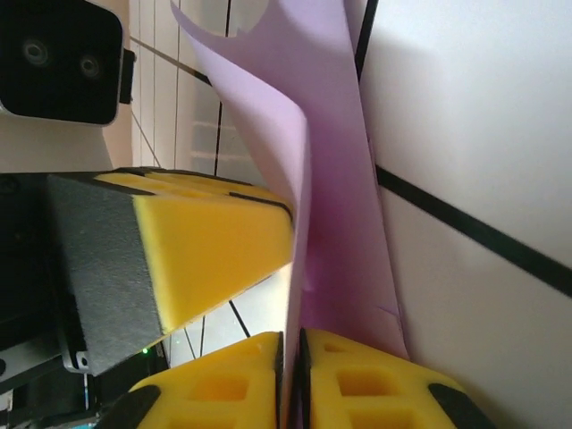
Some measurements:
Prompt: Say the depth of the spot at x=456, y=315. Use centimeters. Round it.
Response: Estimated at 7 centimeters.

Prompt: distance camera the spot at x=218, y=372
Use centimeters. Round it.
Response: Approximately 7 centimeters.

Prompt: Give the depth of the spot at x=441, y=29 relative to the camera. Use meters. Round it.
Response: Roughly 0.07 meters.

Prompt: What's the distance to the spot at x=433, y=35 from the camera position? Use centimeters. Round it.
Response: Roughly 7 centimeters from the viewpoint.

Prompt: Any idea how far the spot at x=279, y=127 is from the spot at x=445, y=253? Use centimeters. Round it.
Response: 7 centimeters or so.

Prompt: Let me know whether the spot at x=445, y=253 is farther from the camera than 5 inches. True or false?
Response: False.

